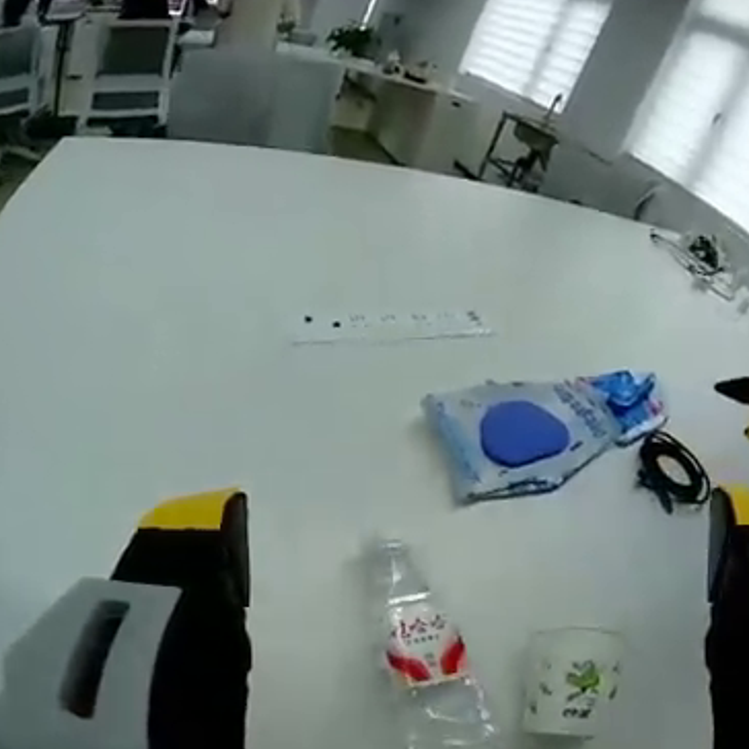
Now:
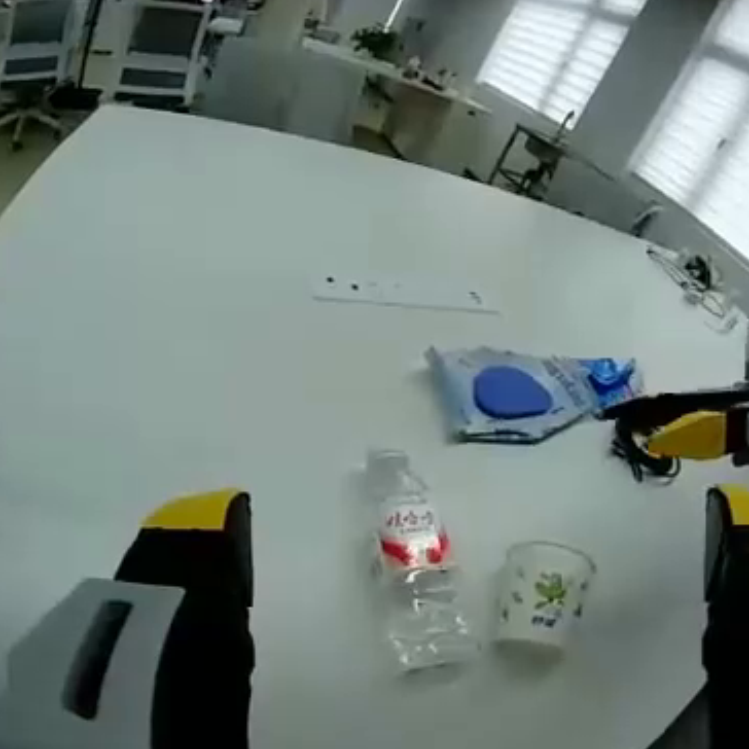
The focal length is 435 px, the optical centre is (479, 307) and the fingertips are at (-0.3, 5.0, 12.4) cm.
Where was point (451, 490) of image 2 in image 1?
[463, 566]
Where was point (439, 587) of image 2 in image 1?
[456, 688]
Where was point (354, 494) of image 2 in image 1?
[356, 584]
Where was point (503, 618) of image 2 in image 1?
[530, 710]
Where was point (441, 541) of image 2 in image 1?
[455, 646]
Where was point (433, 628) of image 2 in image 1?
[452, 732]
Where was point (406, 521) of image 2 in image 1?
[413, 630]
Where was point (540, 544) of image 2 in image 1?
[569, 629]
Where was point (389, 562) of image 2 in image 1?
[399, 677]
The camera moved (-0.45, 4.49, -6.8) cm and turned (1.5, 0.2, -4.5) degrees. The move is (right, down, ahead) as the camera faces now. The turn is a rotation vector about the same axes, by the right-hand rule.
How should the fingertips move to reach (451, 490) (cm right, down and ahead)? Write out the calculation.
Same point in image 1: (463, 566)
Lens distortion: too large to triangulate
Depth by eye ≈ 36.3 cm
Right of the camera ≈ -2.5 cm
Down from the camera ≈ 16.3 cm
Offset = (right, down, depth) - fingertips = (-2.5, 16.3, 36.3) - (-0.3, 5.0, 12.4) = (-2.2, 11.3, 23.9) cm
Between the fingers? no
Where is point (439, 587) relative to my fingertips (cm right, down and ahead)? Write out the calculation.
Same point in image 1: (456, 688)
Lens distortion: too large to triangulate
Depth by eye ≈ 25.9 cm
Right of the camera ≈ -2.8 cm
Down from the camera ≈ 19.7 cm
Offset = (right, down, depth) - fingertips = (-2.8, 19.7, 25.9) - (-0.3, 5.0, 12.4) = (-2.5, 14.7, 13.5) cm
Between the fingers? no
